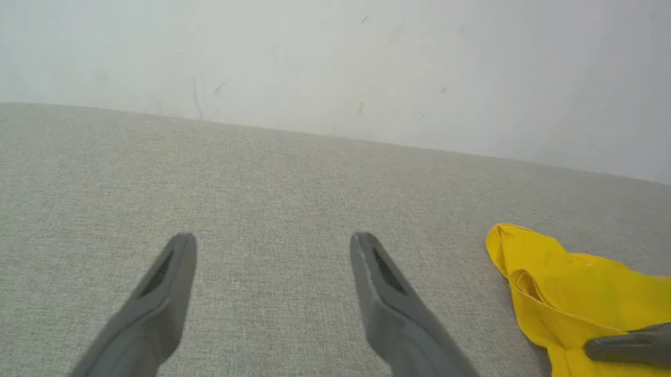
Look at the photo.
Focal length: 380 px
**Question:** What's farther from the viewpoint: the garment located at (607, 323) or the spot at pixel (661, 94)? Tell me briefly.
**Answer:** The spot at pixel (661, 94), by depth.

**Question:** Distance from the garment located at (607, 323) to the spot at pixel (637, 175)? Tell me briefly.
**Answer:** It's about 70.7 cm.

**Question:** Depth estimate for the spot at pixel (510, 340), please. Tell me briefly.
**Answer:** 24.2 cm or so.

